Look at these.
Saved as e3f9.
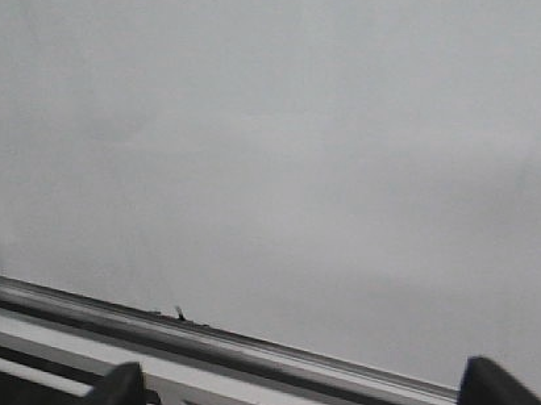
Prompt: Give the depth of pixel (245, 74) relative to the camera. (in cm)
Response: 25.7

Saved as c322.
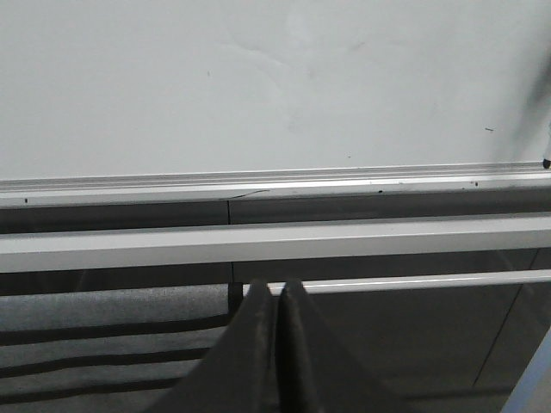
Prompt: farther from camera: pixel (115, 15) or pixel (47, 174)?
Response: pixel (47, 174)

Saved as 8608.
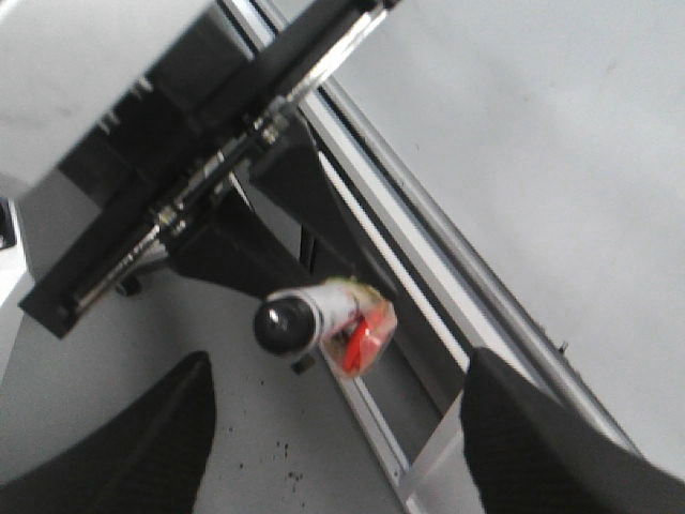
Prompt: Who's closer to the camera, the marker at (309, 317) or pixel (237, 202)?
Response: marker at (309, 317)

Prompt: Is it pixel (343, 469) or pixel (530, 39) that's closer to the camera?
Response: pixel (530, 39)

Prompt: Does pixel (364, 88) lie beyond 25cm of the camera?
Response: Yes

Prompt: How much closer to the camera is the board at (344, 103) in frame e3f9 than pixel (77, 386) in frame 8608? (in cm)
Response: 88.5

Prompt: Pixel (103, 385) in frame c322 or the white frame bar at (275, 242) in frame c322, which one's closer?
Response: white frame bar at (275, 242) in frame c322

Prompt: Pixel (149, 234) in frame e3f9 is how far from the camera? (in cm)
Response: 34.1

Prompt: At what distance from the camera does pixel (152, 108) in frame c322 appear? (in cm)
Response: 24.3

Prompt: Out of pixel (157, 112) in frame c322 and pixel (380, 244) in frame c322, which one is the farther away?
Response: pixel (380, 244) in frame c322

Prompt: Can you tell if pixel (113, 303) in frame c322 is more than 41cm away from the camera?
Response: No

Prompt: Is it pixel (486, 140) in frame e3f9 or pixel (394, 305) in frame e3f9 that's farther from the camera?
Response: pixel (394, 305) in frame e3f9

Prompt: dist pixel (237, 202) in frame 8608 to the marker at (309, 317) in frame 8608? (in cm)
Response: 7.3

